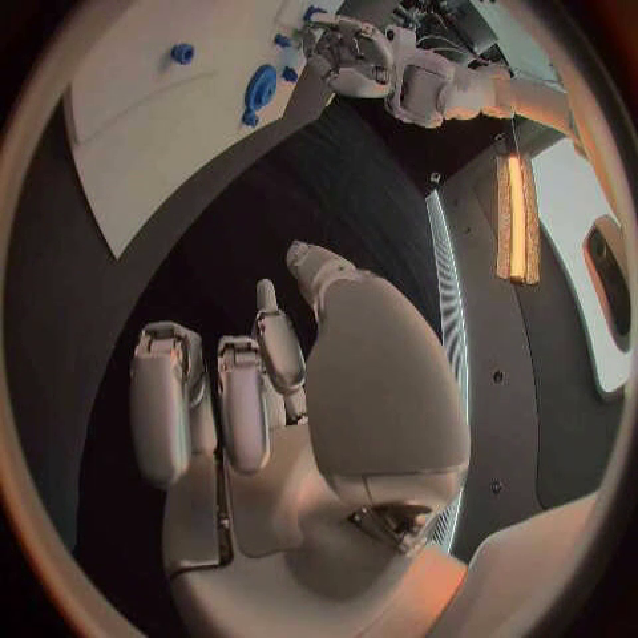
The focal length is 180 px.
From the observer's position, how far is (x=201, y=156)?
0.169 meters

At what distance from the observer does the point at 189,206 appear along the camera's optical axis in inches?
8.52

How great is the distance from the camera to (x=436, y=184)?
2.331 m

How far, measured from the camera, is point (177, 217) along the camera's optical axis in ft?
0.661

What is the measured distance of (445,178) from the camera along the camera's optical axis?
2194mm

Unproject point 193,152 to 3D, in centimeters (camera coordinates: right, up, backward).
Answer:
(-14.4, 16.1, -14.9)

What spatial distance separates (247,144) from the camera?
0.870 ft

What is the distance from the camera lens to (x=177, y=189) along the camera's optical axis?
164 millimetres

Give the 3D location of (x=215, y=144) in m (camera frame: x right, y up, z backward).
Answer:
(-0.135, 0.194, -0.180)

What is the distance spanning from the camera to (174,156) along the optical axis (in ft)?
0.410

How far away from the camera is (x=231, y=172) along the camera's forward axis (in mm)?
284

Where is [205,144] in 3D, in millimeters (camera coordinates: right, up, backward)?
(-137, 178, -160)

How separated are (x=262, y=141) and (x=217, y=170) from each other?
160 mm
